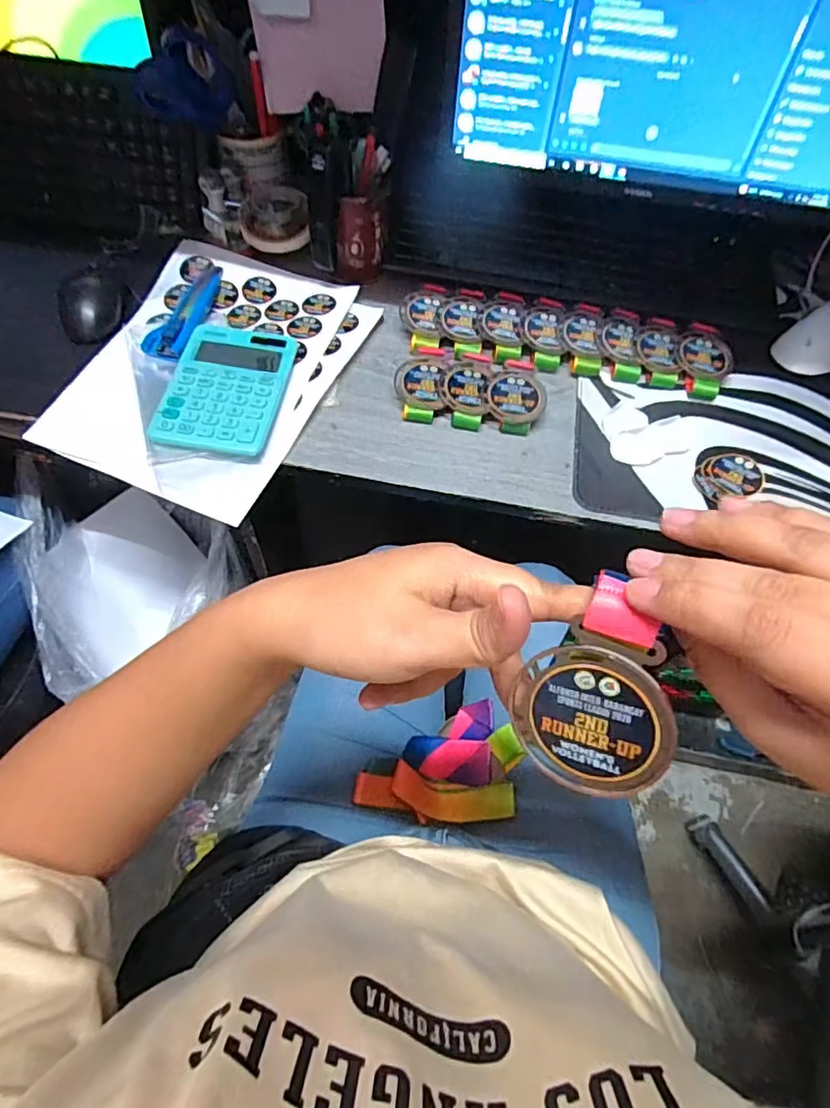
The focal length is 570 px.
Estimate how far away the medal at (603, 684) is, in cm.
22.3
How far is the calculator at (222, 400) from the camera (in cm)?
53.8
